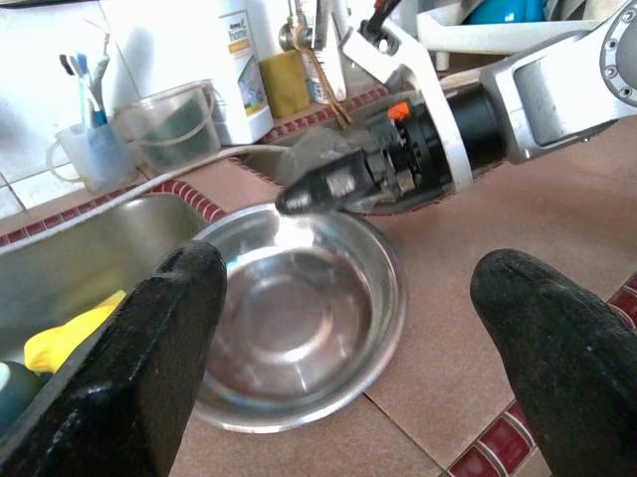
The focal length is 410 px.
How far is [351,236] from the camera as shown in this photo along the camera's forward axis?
0.260 meters

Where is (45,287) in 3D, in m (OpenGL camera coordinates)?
(-0.333, -0.064, -0.480)

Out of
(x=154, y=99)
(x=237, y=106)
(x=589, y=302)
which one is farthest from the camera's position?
(x=237, y=106)

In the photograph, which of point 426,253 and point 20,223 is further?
point 20,223

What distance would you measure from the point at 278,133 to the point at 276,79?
3.67 inches

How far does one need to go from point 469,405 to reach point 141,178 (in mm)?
475

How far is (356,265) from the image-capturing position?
0.851 ft

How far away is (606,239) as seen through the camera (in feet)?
0.875

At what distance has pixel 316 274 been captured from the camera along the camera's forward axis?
0.873ft

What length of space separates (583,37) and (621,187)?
17.6cm

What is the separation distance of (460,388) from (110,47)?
22.09 inches

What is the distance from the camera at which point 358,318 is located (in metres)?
0.241

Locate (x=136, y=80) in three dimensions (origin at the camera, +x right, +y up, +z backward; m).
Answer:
(-0.251, 0.208, -0.543)

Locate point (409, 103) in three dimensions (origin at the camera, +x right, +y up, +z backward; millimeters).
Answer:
(51, 77, -235)

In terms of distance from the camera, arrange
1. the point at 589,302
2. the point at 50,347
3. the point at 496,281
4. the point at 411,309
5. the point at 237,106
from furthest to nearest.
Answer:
the point at 237,106, the point at 50,347, the point at 411,309, the point at 496,281, the point at 589,302

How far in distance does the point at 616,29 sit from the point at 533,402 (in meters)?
0.196

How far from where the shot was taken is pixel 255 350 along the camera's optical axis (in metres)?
0.236

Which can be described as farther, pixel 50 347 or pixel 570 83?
pixel 50 347

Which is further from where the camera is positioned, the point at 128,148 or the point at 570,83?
the point at 128,148

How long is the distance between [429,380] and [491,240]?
127 millimetres

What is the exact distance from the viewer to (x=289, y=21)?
62.6 centimetres

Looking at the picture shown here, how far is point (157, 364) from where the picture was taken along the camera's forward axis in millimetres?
64

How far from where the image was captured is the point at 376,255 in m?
0.250
